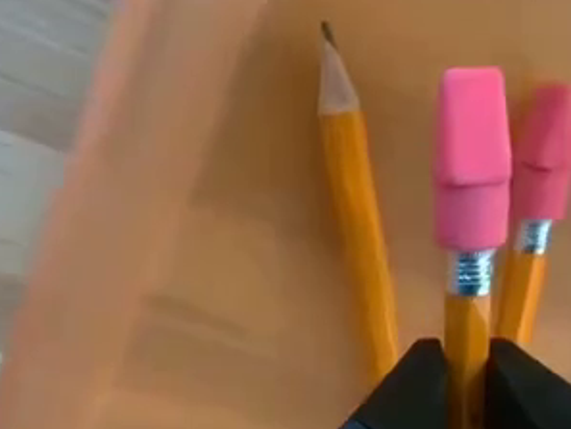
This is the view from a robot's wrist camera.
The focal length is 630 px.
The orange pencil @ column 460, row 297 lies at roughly 8.9 cm from the camera.
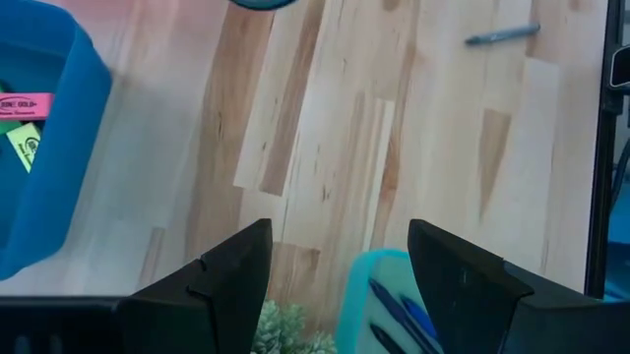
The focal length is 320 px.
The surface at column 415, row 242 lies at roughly 9.9 cm from the camera.
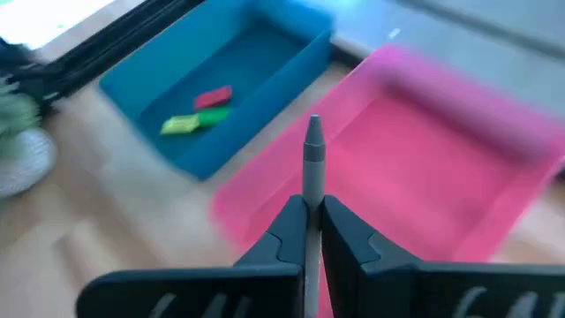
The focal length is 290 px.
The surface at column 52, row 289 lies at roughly 30.4 cm from the camera.
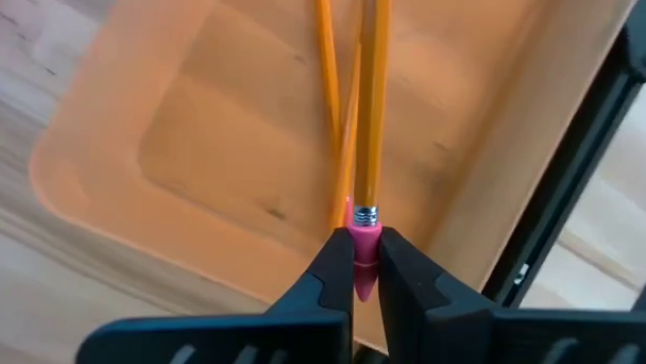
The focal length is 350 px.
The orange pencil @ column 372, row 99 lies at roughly 8.5 cm from the camera.
